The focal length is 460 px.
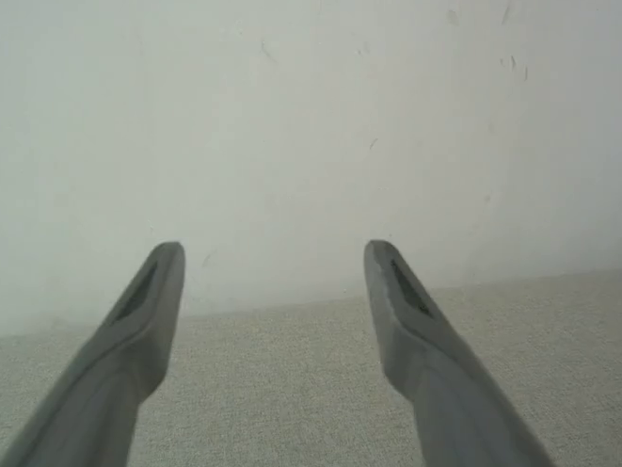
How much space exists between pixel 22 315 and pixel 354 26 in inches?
20.14

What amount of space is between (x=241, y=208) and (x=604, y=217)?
489 millimetres

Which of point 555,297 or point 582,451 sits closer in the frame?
point 582,451

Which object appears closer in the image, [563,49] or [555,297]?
[555,297]

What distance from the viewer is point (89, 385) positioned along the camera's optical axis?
68 mm

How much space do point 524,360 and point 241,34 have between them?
38.5 cm

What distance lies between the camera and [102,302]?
563mm

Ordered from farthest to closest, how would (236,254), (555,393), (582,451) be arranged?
(236,254), (555,393), (582,451)

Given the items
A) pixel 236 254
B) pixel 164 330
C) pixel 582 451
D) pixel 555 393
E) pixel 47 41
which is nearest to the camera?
pixel 164 330

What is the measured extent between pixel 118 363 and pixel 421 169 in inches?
20.51

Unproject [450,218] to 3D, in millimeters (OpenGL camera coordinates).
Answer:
(174, 19, -596)

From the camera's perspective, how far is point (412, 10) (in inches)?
18.72

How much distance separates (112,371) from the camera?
71mm

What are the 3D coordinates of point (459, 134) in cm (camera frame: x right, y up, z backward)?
(17.4, 11.7, -54.7)

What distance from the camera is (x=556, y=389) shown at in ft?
1.054

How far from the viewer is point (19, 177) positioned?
480 millimetres

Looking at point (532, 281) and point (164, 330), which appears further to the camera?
point (532, 281)

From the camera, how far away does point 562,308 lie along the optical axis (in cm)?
41.1

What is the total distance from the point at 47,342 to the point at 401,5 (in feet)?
1.557

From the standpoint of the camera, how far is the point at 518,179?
0.590m

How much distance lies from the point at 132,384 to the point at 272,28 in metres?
0.449

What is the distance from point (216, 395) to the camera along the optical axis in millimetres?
334

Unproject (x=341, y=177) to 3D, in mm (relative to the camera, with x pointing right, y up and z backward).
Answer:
(34, 66, -544)
